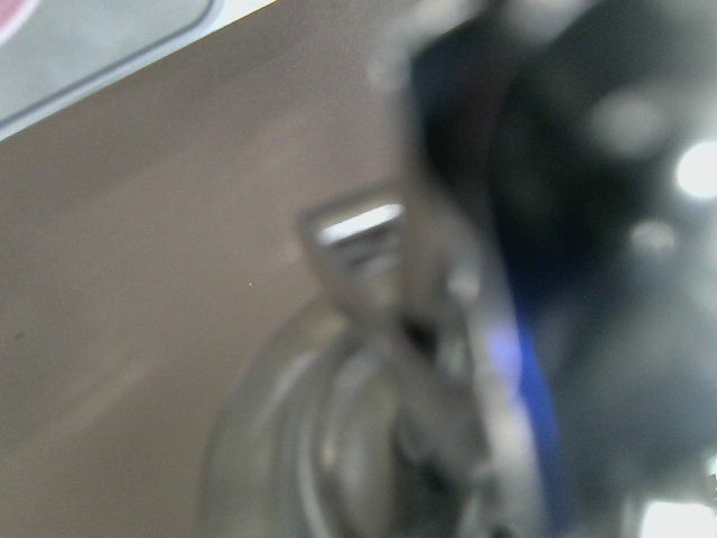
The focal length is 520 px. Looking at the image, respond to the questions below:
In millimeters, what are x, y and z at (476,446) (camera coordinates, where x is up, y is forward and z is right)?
(-64, 185, 42)

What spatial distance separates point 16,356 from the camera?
0.241m

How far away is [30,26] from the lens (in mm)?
165

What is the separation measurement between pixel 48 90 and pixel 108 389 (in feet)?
0.520

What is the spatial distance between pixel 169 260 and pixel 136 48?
107 millimetres

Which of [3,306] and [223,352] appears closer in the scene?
[3,306]

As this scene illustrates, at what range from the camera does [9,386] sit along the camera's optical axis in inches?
9.62

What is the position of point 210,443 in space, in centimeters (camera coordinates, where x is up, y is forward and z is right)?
(-10.8, 31.8, -9.2)

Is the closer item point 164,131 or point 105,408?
point 164,131

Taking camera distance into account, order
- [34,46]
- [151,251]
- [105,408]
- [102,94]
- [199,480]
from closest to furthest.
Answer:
[34,46] < [102,94] < [151,251] < [105,408] < [199,480]

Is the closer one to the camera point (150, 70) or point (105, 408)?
point (150, 70)

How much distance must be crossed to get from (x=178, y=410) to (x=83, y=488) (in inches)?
2.55

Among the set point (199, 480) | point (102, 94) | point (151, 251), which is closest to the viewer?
point (102, 94)

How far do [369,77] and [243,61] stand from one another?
68 mm

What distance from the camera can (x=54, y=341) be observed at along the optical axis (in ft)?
0.809

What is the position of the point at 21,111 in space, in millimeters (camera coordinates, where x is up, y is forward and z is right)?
(53, 174, -114)

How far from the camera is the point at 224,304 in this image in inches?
11.18

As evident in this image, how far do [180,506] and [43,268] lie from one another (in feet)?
0.594

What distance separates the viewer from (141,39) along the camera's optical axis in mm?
183

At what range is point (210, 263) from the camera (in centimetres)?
27.0

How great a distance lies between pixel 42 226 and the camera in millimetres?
224

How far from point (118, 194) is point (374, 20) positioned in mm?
150

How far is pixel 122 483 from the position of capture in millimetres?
299
